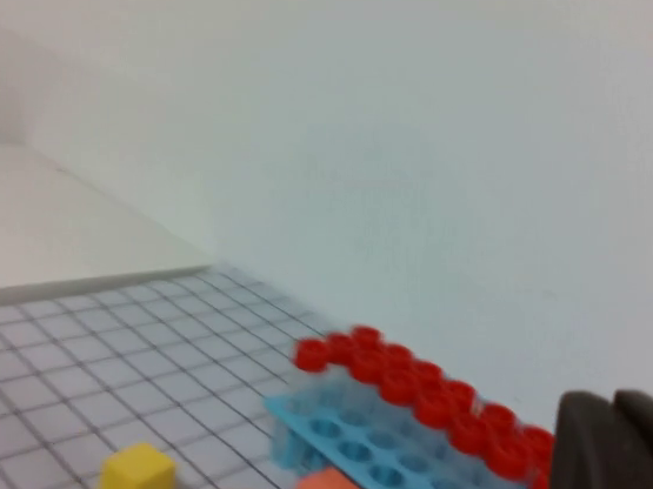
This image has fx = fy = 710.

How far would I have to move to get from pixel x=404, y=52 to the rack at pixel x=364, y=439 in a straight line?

37.7 cm

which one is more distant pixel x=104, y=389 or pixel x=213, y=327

pixel x=213, y=327

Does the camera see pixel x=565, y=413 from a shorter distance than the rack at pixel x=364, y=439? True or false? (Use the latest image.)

true

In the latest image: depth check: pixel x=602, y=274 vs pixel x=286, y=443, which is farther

pixel x=602, y=274

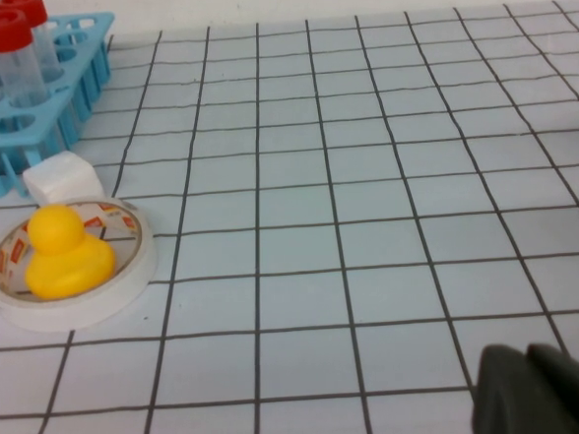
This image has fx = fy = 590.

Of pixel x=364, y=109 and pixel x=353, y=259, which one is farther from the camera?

pixel x=364, y=109

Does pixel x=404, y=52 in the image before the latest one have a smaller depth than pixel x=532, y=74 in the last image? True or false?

false

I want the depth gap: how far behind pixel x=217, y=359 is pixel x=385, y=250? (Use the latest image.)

4.9 cm

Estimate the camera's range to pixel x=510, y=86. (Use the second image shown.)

43.8 cm

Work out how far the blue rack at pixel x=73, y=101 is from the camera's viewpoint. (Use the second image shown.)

39.0 cm

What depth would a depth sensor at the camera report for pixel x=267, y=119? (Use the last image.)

41.6 cm

